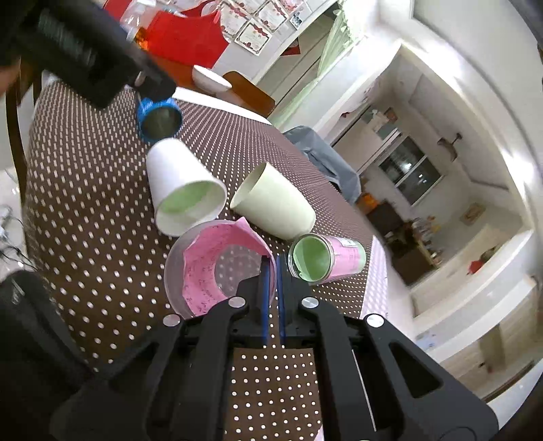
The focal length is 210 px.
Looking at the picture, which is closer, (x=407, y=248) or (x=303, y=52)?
(x=303, y=52)

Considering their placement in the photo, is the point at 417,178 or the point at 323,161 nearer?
the point at 323,161

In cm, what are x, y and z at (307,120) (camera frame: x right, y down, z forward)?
(40.1, -104.8, 227.4)

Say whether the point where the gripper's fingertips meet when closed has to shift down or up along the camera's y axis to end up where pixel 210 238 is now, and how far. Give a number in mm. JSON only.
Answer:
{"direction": "up", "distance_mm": 19}

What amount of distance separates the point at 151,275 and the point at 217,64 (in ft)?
4.593

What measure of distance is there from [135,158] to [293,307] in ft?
0.814

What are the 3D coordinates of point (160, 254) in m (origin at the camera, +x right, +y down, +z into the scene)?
(-0.100, 0.040, 0.165)

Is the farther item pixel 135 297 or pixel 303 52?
pixel 303 52

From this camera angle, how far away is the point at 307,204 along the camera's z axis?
279mm

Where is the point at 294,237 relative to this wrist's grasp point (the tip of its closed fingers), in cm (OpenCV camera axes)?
(2.8, 0.1, 15.1)

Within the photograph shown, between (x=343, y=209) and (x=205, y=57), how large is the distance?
3.094ft

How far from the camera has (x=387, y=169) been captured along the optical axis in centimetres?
441.3

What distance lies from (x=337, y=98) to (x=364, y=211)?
3111 millimetres

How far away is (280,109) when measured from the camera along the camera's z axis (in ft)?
7.543

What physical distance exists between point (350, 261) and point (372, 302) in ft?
0.604

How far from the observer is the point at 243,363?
0.142 meters

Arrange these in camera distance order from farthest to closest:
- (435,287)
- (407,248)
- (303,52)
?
(407,248) → (435,287) → (303,52)

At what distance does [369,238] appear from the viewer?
66.9 centimetres

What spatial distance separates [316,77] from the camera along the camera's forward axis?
2.000 metres

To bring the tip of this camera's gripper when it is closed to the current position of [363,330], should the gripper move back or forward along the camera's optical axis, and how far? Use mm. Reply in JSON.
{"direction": "back", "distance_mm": 68}

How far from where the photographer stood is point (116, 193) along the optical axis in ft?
0.554

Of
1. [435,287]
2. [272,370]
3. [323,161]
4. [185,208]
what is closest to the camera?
[272,370]

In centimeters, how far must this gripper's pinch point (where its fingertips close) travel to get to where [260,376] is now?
11.1

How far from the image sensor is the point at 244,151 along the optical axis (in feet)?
1.471

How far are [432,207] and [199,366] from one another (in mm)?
5491

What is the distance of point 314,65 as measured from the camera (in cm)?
197.9

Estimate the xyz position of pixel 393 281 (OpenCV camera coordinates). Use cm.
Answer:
(197.9, 117.0, 288.8)
